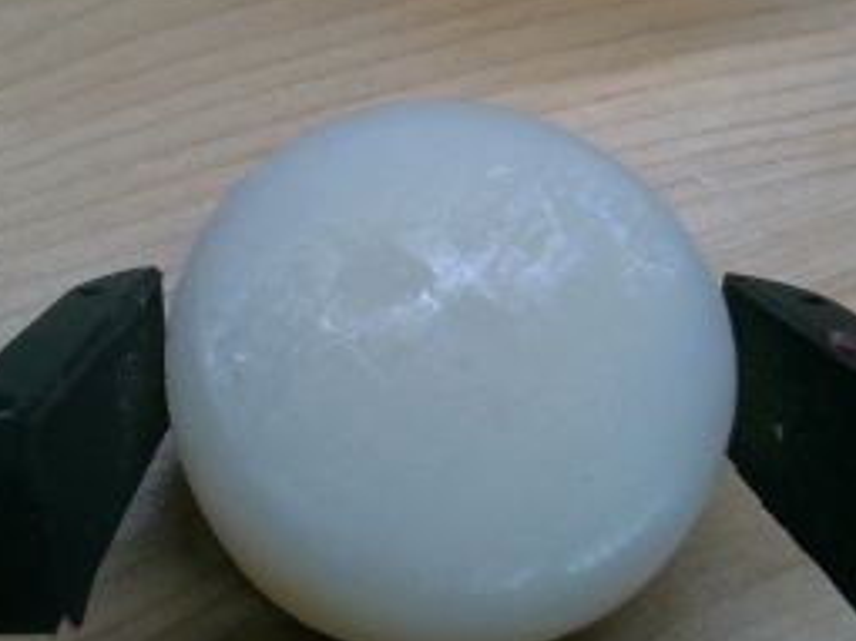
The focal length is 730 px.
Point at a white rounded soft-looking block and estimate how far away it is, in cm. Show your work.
Pixel: (451, 367)
Edge pixels: (169, 379), (733, 379)
Size in pixels = 733 - 169 = 564 px
Actual size ≈ 6.1 cm
Depth = focal length · actual size / size in pixels = 730 · 6.1 / 564 = 7.9 cm
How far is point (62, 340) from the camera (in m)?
0.075
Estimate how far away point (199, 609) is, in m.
0.099
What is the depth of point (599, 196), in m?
0.084
